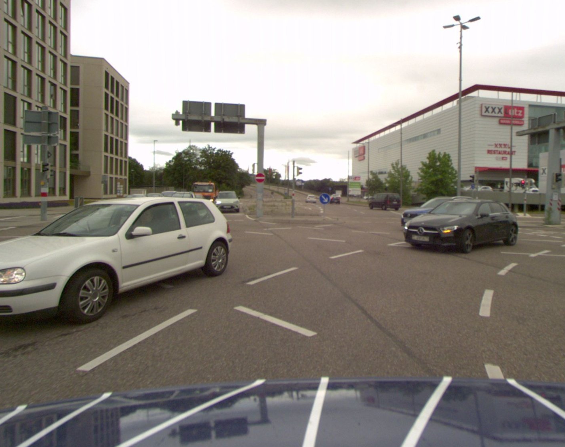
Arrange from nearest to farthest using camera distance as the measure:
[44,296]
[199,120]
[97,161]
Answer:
[44,296], [199,120], [97,161]

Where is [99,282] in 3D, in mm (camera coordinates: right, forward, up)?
(-2220, 4875, -706)

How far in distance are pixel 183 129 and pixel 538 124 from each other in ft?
72.6

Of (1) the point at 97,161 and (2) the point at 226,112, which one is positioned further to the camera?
(1) the point at 97,161

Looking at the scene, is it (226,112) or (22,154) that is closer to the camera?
(226,112)

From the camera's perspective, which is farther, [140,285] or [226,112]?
[226,112]

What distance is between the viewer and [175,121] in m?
21.4

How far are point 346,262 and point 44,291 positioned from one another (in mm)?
5982

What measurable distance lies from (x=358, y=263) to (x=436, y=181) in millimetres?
44304

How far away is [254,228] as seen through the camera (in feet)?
54.8

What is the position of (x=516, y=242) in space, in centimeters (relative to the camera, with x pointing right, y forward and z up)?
(749, 1077, -60)

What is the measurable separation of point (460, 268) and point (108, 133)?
2639 inches

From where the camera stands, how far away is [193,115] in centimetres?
2175

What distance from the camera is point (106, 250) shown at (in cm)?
502

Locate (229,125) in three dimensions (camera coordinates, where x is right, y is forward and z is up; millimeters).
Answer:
(-3054, 21960, 5890)

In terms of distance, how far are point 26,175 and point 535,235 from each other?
1870 inches

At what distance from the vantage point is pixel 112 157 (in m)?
67.7

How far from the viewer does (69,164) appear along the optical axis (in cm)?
5087

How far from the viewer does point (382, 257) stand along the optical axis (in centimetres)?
926

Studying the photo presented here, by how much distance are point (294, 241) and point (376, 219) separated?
12.9 metres

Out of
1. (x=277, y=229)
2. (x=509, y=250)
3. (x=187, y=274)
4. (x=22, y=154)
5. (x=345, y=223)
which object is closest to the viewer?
(x=187, y=274)

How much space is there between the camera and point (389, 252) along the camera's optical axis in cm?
1001

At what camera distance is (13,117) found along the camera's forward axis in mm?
38733
